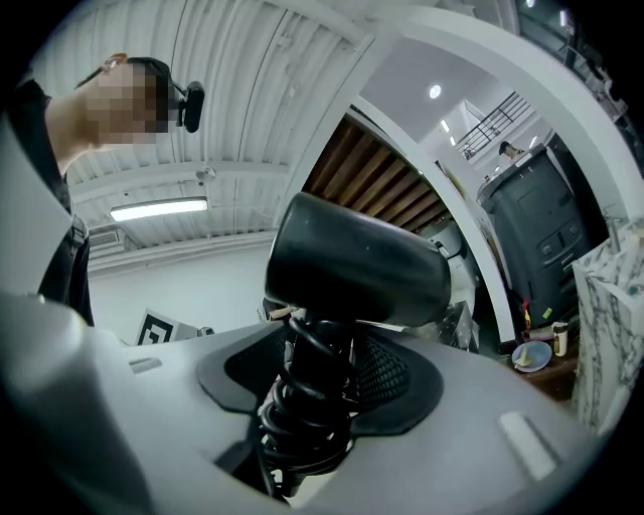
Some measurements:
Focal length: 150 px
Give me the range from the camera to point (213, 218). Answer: The depth is 2.25 meters.
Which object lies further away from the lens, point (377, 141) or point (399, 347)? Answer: Point (377, 141), I'd say.
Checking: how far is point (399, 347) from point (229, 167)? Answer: Looks like 2.09 meters.
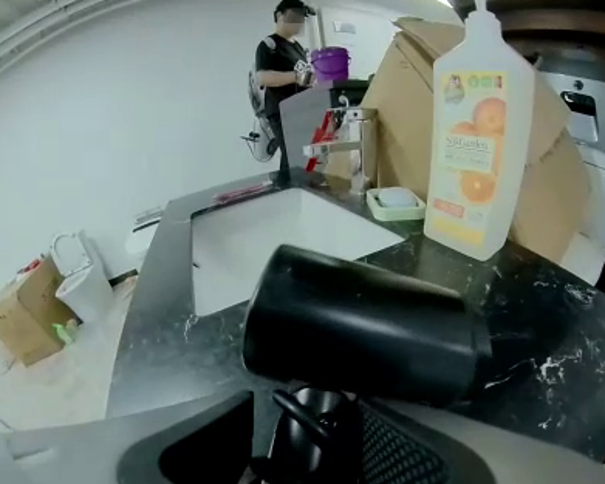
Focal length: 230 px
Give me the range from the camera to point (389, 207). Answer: The depth is 0.38 meters.
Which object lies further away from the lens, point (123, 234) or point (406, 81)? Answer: Point (123, 234), I'd say.
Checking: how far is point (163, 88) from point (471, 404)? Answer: Looks like 2.72 meters.
